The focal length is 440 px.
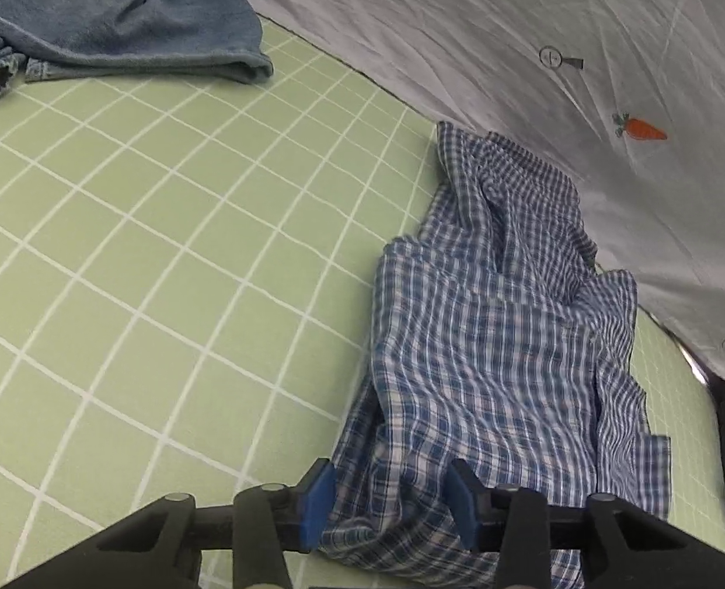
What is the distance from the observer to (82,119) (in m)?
0.229

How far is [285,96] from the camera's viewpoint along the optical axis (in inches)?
14.00

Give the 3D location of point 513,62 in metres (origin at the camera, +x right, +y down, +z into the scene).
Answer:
(0.172, -0.286, 0.449)

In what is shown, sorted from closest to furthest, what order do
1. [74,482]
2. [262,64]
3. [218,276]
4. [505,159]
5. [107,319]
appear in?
[74,482]
[107,319]
[218,276]
[262,64]
[505,159]

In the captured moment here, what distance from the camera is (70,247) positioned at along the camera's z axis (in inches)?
7.29

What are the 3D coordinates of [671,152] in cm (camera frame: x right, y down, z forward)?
(38.6, -20.3, 43.8)

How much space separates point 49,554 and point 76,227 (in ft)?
0.513

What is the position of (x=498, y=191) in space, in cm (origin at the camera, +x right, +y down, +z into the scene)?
(12.8, -10.3, 39.8)

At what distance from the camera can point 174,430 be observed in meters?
0.169

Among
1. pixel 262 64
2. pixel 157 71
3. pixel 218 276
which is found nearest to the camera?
pixel 218 276

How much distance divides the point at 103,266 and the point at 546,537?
0.703ft

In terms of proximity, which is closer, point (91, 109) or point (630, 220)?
point (91, 109)

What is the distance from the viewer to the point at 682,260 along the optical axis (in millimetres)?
530

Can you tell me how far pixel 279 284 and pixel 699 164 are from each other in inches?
21.35

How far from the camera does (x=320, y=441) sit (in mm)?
202

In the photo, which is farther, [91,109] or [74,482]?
[91,109]

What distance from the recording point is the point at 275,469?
7.18 inches

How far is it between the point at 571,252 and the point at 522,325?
0.769 feet

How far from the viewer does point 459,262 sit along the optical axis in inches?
11.73

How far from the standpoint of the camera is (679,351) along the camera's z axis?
628 millimetres

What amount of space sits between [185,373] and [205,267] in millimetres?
62

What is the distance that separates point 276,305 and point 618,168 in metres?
0.490

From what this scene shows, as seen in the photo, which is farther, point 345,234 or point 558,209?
point 558,209
